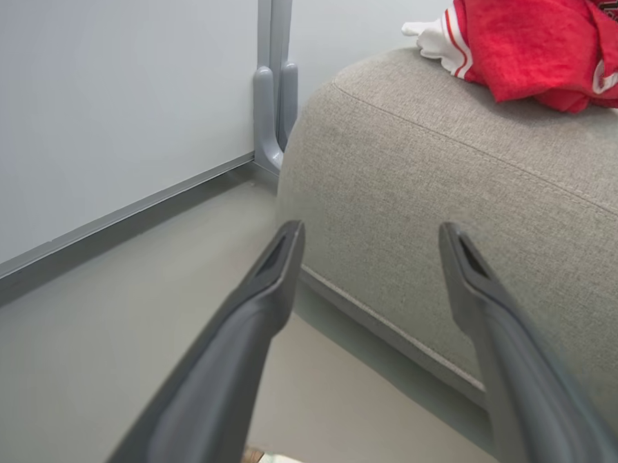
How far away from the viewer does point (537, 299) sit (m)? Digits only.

0.244

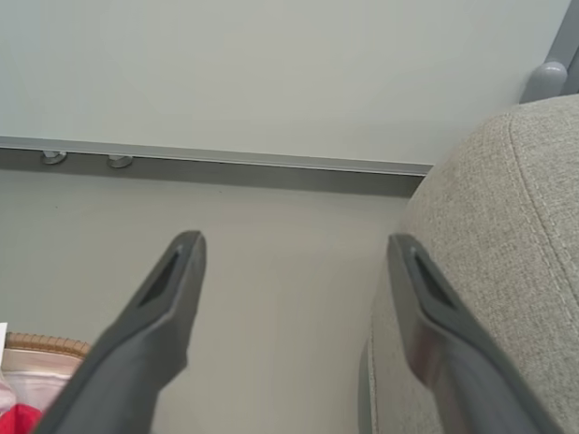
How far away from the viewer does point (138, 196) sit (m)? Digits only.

0.666

